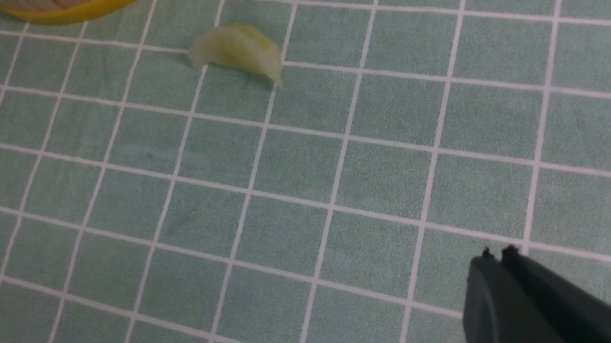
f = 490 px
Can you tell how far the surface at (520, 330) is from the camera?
0.084 meters.
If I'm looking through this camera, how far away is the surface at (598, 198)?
0.237 meters.
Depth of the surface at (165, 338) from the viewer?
0.270 meters.
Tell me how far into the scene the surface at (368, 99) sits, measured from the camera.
0.278 meters.
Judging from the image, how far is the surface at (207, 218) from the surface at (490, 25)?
0.191 meters.
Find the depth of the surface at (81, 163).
0.313 meters.
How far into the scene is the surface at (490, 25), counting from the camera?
0.273 meters.
